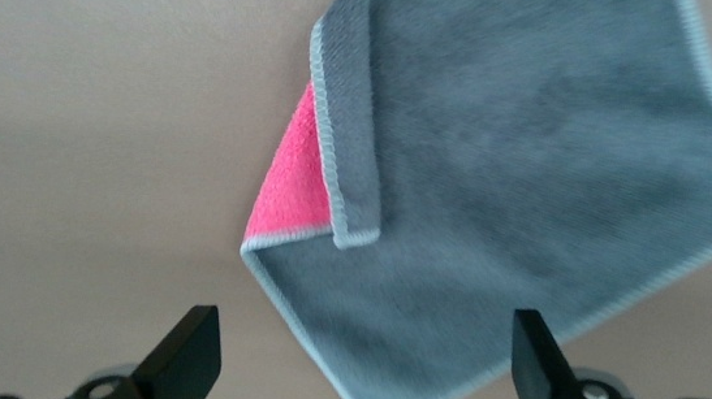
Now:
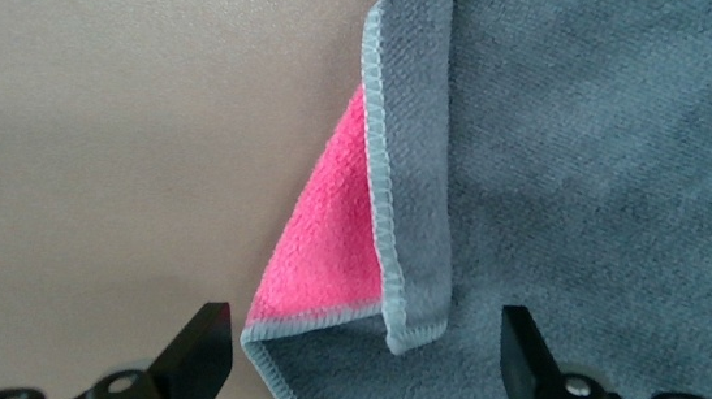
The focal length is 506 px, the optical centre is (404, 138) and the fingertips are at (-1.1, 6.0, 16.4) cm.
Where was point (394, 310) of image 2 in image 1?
[338, 221]
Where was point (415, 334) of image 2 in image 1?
[354, 238]
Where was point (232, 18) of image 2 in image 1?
[222, 30]
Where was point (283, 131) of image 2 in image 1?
[262, 108]
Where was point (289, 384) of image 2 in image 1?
[275, 283]
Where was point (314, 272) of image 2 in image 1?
[287, 202]
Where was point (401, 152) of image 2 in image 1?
[338, 118]
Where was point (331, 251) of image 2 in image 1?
[298, 188]
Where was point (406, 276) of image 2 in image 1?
[345, 199]
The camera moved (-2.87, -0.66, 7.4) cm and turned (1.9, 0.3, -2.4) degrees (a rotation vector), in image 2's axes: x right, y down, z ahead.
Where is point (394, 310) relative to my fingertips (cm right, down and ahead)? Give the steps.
Match in image 1: (338, 221)
Lens distortion: small
Corrected for the turn = (338, 221) rotated by (-1.9, -0.3, 2.4) degrees = (331, 235)
Shift in y = 235 − 310 = -75 px
Pixels from centre = 235 − 138 = 97 px
Depth = (focal length × move down − pixels from centre × move ahead) ÷ shift = (506 × (-0.66) − 97 × 7.4) ÷ (-75) = (-333.96 − 717.8) ÷ (-75) = -1051.76 ÷ (-75) = 14.0 cm
Right of the camera = (x − centre x) × depth ÷ focal length = (394 − 404) × 14.0 ÷ 506 = -0.3 cm
Down from the camera = (y − centre y) × depth ÷ focal length = (310 − 138) × 14.0 ÷ 506 = 4.8 cm
Offset = (right, down, depth) − fingertips = (-0.3, 4.8, 14.0) − (-1.1, 6.0, 16.4) = (0.8, -1.2, -2.4) cm
If I closed now, would that point be between the fingertips? maybe
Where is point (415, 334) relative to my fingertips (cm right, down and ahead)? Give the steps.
Match in image 1: (354, 238)
Lens distortion: small
Corrected for the turn = (354, 238) rotated by (-1.9, -0.3, 2.4) degrees = (346, 253)
Shift in y = 253 − 334 = -81 px
Pixels from centre = 253 − 138 = 115 px
Depth = (focal length × move down − pixels from centre × move ahead) ÷ shift = (506 × (-0.66) − 115 × 7.4) ÷ (-81) = (-333.96 − 851) ÷ (-81) = -1184.96 ÷ (-81) = 14.6 cm
Right of the camera = (x − centre x) × depth ÷ focal length = (415 − 404) × 14.6 ÷ 506 = 0.3 cm
Down from the camera = (y − centre y) × depth ÷ focal length = (334 − 138) × 14.6 ÷ 506 = 5.7 cm
Offset = (right, down, depth) − fingertips = (0.3, 5.7, 14.6) − (-1.1, 6.0, 16.4) = (1.4, -0.3, -1.8) cm
If I closed now, would that point be between the fingertips? yes
